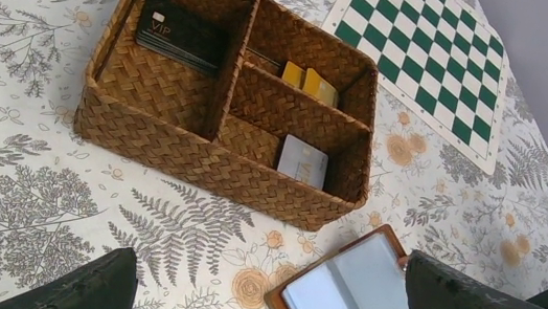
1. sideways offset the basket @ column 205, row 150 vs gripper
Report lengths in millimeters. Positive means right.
-54
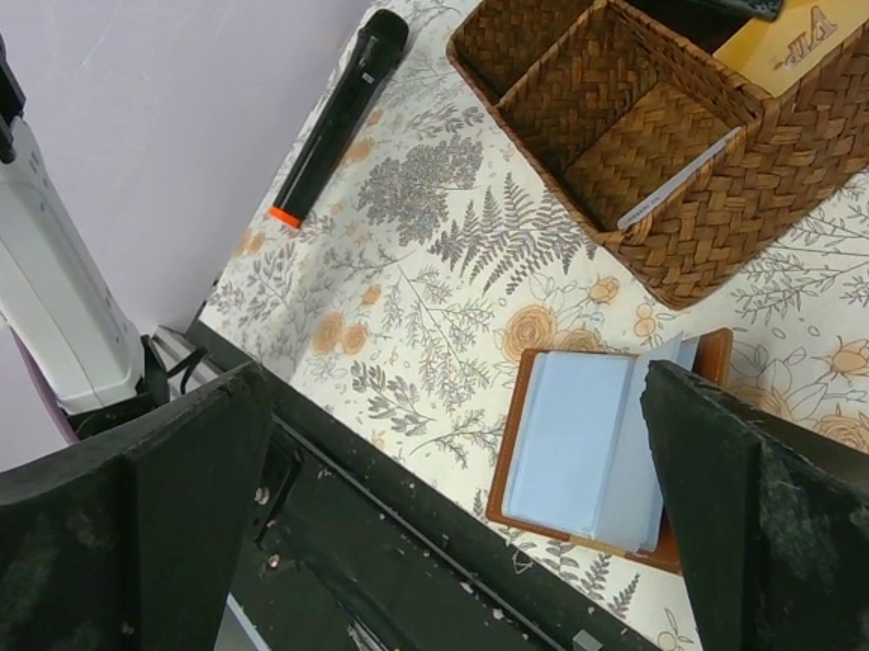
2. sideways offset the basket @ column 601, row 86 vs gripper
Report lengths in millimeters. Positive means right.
+91
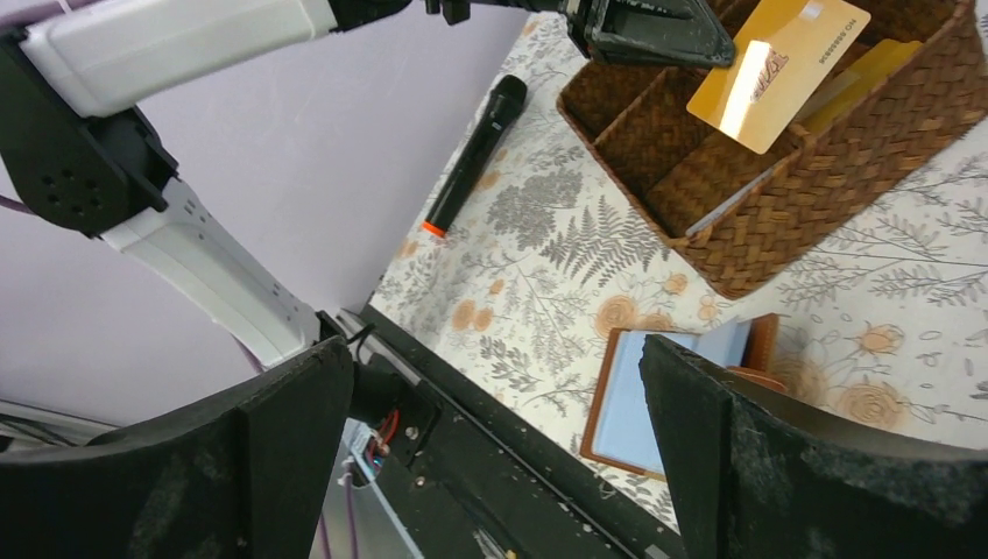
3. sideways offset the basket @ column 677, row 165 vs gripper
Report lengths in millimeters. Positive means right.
+157
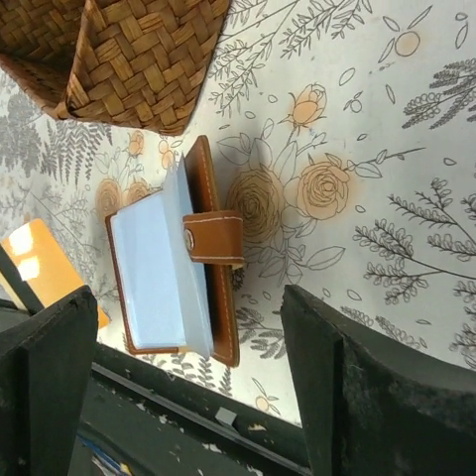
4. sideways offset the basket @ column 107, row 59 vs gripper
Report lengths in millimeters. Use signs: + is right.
-39
